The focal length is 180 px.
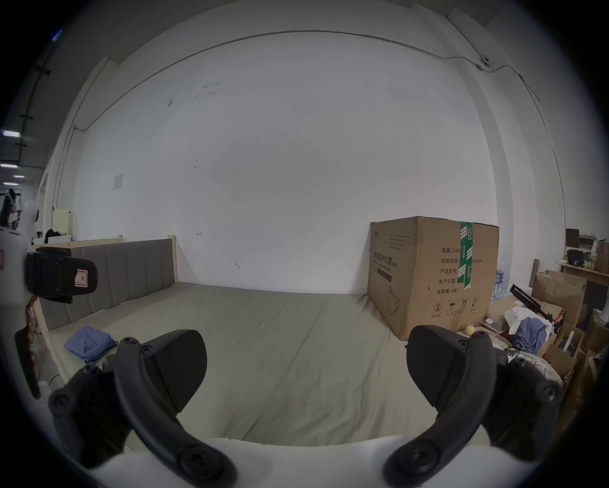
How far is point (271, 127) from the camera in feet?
3.838

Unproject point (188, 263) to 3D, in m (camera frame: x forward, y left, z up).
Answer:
(1.269, 0.935, -0.156)

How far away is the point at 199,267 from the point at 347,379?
50.89 inches

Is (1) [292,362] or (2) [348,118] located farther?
(2) [348,118]

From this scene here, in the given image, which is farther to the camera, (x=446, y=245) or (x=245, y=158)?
(x=245, y=158)

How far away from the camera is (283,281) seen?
1.239 metres

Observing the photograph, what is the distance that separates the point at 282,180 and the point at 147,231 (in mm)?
1358

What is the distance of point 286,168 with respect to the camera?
118.8 centimetres

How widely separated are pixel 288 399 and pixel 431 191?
1528 millimetres

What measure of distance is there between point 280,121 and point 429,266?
52.85 inches

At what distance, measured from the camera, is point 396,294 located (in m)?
0.724

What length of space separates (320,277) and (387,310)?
536mm

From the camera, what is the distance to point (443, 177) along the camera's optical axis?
1.122 meters

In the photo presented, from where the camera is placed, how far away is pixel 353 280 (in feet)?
3.991

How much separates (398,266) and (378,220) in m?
0.539

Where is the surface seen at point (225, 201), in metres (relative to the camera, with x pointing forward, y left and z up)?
(1.223, 0.577, 0.313)

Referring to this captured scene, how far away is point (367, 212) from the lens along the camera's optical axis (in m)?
1.181

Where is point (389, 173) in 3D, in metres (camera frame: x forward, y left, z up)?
(1.151, -0.621, 0.511)

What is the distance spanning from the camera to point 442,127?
1.082 metres

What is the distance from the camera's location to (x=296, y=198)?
1199 millimetres

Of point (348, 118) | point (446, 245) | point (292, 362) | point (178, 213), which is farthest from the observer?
point (178, 213)

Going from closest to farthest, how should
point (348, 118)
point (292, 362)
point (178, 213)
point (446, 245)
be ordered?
1. point (292, 362)
2. point (446, 245)
3. point (348, 118)
4. point (178, 213)
